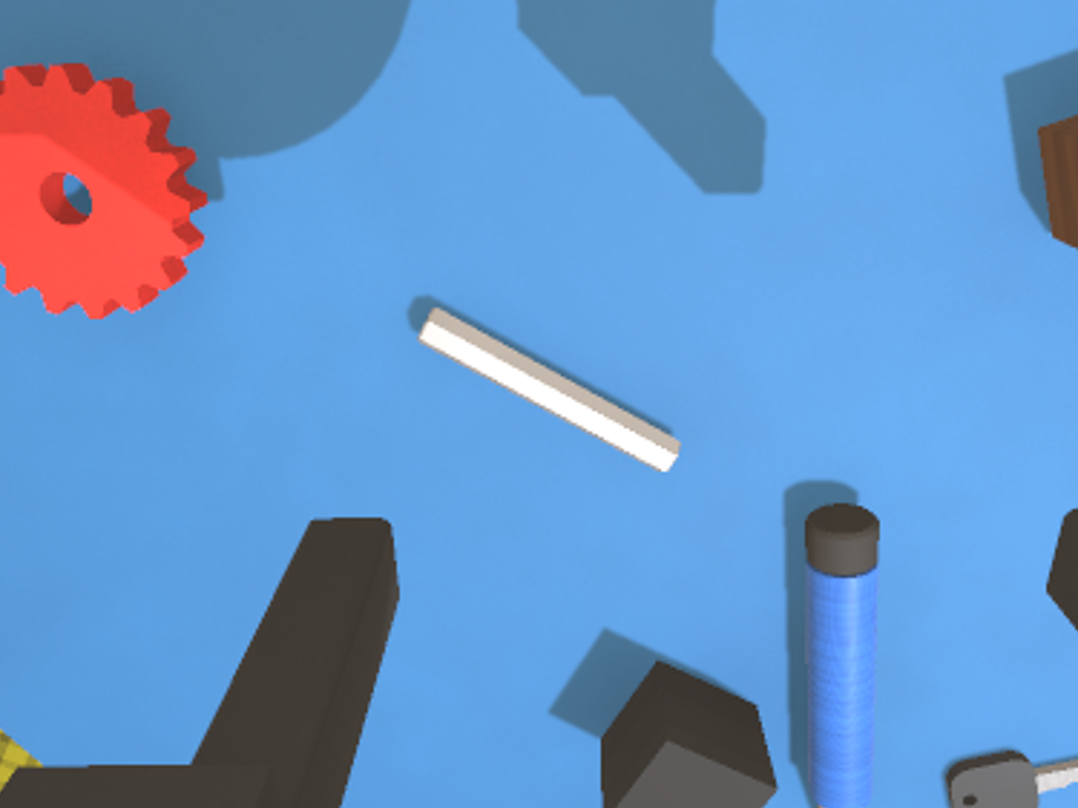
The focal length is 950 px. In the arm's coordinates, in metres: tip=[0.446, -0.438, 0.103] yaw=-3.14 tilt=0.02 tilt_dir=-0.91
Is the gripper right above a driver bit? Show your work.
Driver bit: pixel (547, 389)
Spot straight below the gripper: (668, 346)
Offset right in the picture ≈ -0.026 m
Offset up in the picture ≈ -0.007 m
Picture right, in the arm's axes = (cos(yaw), sin(yaw)) = (cos(-3.14), sin(-3.14)) = (-1.000, -0.002)
Picture up, in the arm's axes = (-sin(yaw), cos(yaw)) = (0.002, -1.000)
Move = offset right × picture right + offset up × picture up = -0.026 × (-1.000, -0.002) + (-0.007) × (0.002, -1.000) = (0.026, 0.007) m
Goal = tip + move = (0.446, -0.438) + (0.026, 0.007) = (0.472, -0.431) m
Length of the move = √(0.026² + 0.007²) = 0.027 m
Lined up (within 0.02 m)? 0.027 ≥ 0.02, so no
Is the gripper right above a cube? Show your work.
Cube: pixel (685, 766)
Spot straight below the gripper: (668, 346)
Offset right in the picture ≈ 0.005 m
Offset up in the picture ≈ -0.093 m
Picture right, in the arm's axes = (cos(yaw), sin(yaw)) = (cos(-3.14), sin(-3.14)) = (-1.000, -0.002)
Picture up, in the arm's axes = (-sin(yaw), cos(yaw)) = (0.002, -1.000)
Move = offset right × picture right + offset up × picture up = 0.005 × (-1.000, -0.002) + (-0.093) × (0.002, -1.000) = (-0.005, 0.093) m
Goal = tip + move = (0.446, -0.438) + (-0.005, 0.093) = (0.441, -0.345) m
Length of the move = √((-0.005)² + 0.093²) = 0.093 m
Lined up (within 0.02 m)? 0.093 ≥ 0.02, so no
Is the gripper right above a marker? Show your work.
Marker: pixel (840, 665)
Spot straight below the gripper: (668, 346)
Offset right in the picture ≈ 0.042 m
Offset up in the picture ≈ -0.075 m
Picture right, in the arm's axes = (cos(yaw), sin(yaw)) = (cos(-3.14), sin(-3.14)) = (-1.000, -0.002)
Picture up, in the arm's axes = (-sin(yaw), cos(yaw)) = (0.002, -1.000)
Move = offset right × picture right + offset up × picture up = 0.042 × (-1.000, -0.002) + (-0.075) × (0.002, -1.000) = (-0.042, 0.075) m
Goal = tip + move = (0.446, -0.438) + (-0.042, 0.075) = (0.404, -0.363) m
Length of the move = √((-0.042)² + 0.075²) = 0.086 m
Lined up (within 0.02 m)? 0.086 ≥ 0.02, so no
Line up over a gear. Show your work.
Gear: pixel (35, 205)
Spot straight below the gripper: (668, 346)
Offset right in the picture ≈ -0.127 m
Offset up in the picture ≈ 0.034 m
Picture right, in the arm's axes = (cos(yaw), sin(yaw)) = (cos(-3.14), sin(-3.14)) = (-1.000, -0.002)
Picture up, in the arm's axes = (-sin(yaw), cos(yaw)) = (0.002, -1.000)
Move = offset right × picture right + offset up × picture up = -0.127 × (-1.000, -0.002) + 0.034 × (0.002, -1.000) = (0.127, -0.034) m
Goal = tip + move = (0.446, -0.438) + (0.127, -0.034) = (0.573, -0.472) m
Length of the move = √(0.127² + (-0.034)²) = 0.131 m
Lined up before the move (within 0.02 m)? 0.131 ≥ 0.02, so no
